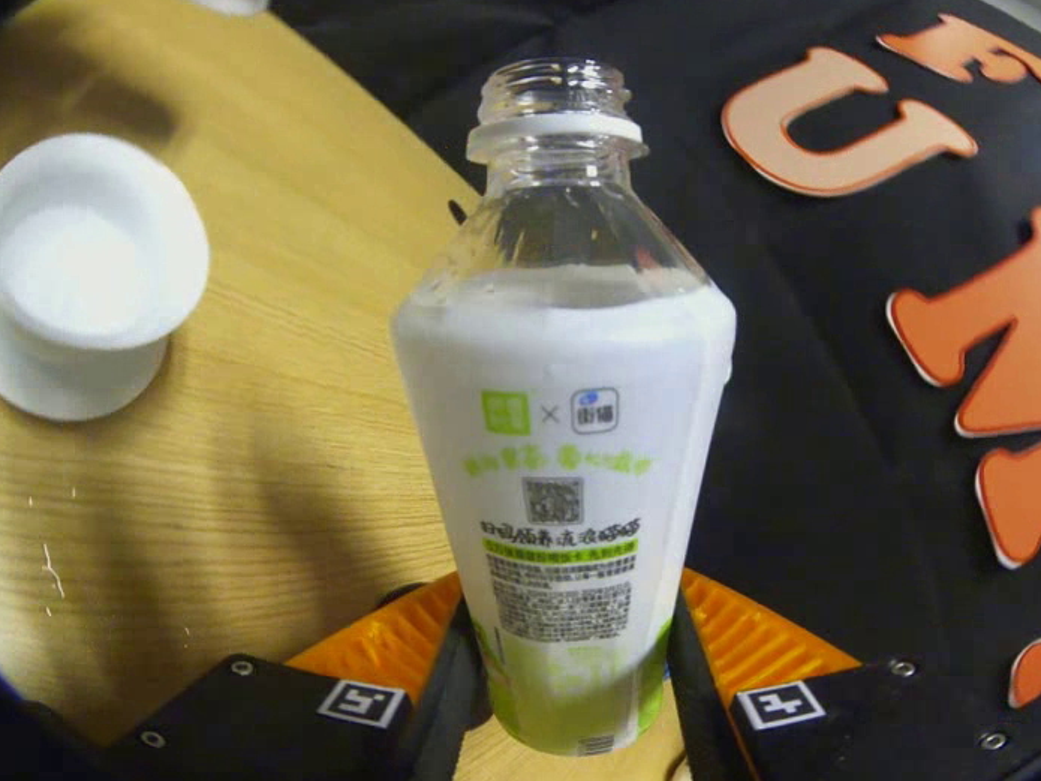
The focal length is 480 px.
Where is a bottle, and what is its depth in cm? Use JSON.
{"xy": [562, 324], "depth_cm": 6.7}
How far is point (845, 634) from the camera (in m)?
0.320
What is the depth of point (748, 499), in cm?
40.3
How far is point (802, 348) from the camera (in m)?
0.409
